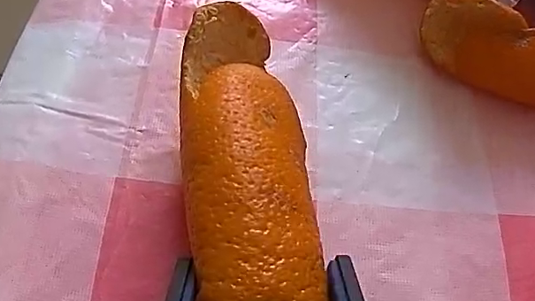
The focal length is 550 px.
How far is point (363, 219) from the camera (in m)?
0.14
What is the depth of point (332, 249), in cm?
13.8
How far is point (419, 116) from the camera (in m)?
0.17
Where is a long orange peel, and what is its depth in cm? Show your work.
Location: (250, 199)
Endpoints: (188, 238), (319, 228)
Span in the image = √((319 − 188)² + (238 − 228)²) = 131 px
Physical span ≈ 2.8 cm
Distance = focal length × physical span / span in the image = 550 × 2.8 / 131 = 11.8 cm
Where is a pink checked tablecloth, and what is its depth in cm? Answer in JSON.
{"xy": [352, 137], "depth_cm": 15.9}
